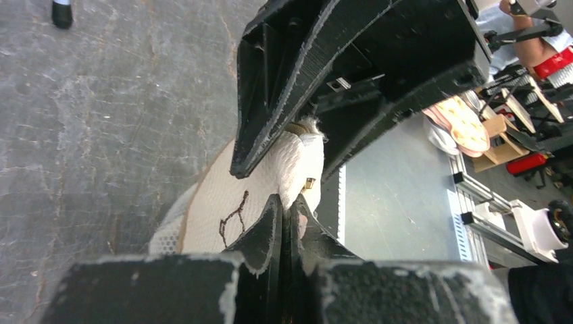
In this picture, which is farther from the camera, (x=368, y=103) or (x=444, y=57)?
(x=368, y=103)

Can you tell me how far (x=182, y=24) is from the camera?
449 millimetres

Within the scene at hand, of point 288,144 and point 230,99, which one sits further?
point 230,99

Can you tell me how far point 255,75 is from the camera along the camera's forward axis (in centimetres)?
16.3

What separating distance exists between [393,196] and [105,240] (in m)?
0.485

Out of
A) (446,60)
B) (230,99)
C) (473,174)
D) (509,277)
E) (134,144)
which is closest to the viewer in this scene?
(446,60)

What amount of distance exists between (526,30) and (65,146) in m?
1.547

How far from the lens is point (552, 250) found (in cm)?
77.5

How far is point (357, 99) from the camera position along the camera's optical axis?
0.172 meters

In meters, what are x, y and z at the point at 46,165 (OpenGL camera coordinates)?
(-0.236, -0.003, -0.279)

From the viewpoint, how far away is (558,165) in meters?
3.281

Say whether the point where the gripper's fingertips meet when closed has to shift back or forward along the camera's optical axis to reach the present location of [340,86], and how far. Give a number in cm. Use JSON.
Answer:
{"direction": "forward", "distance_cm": 3.4}

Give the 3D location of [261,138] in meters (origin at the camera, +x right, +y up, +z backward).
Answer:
(-0.014, 0.012, -0.140)

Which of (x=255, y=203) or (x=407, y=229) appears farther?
(x=407, y=229)

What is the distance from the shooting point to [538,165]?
10.679 ft

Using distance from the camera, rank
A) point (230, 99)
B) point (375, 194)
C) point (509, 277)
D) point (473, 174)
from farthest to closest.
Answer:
point (473, 174) > point (509, 277) > point (375, 194) > point (230, 99)

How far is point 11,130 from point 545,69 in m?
3.418

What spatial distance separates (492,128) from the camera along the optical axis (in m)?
2.533

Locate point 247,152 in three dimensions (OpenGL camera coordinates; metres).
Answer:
(-0.022, 0.005, -0.145)

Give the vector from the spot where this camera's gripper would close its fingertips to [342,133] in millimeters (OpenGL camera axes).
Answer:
(32, 35, -20)

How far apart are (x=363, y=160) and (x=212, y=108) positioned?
0.306 meters

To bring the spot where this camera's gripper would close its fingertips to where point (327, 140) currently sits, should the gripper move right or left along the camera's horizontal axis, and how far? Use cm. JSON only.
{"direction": "right", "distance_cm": 2.4}

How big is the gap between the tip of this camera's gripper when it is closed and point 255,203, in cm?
1.7

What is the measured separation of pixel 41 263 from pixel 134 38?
29.3 centimetres

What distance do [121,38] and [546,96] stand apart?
134.24 inches

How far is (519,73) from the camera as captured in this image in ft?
9.061

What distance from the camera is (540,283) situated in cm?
76.9
